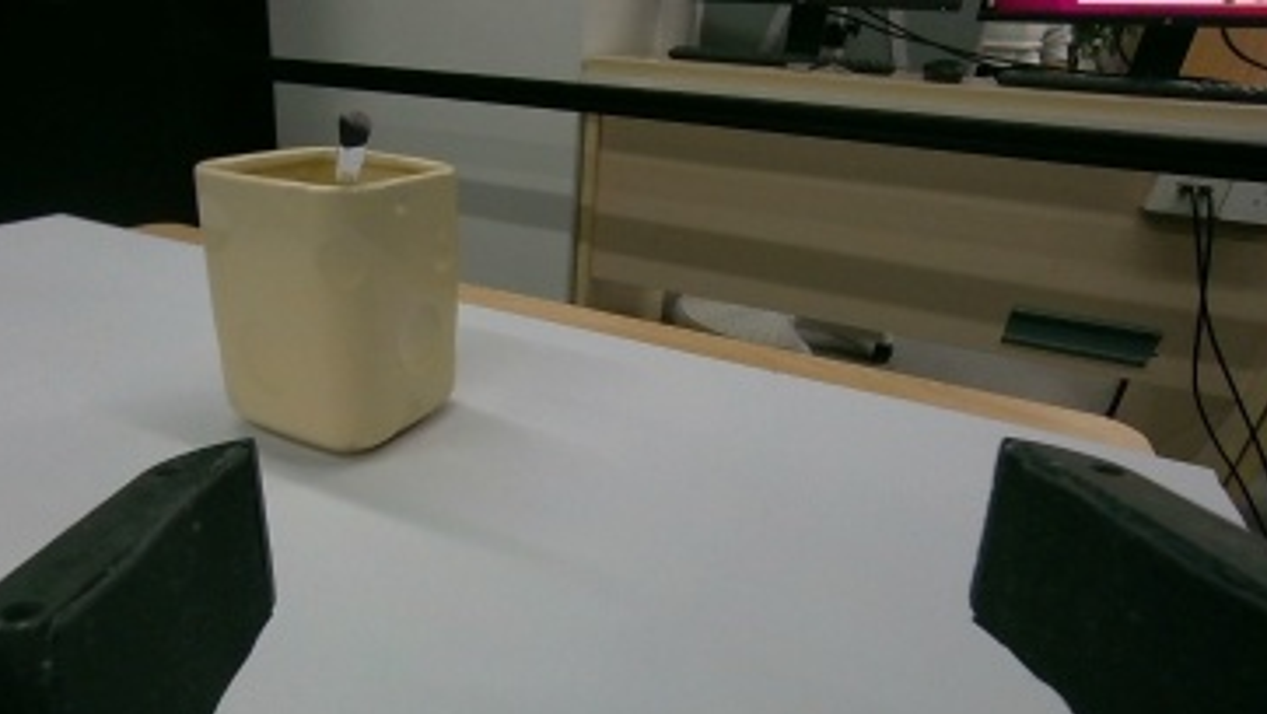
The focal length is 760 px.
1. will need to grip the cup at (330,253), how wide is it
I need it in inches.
~3.8 inches.
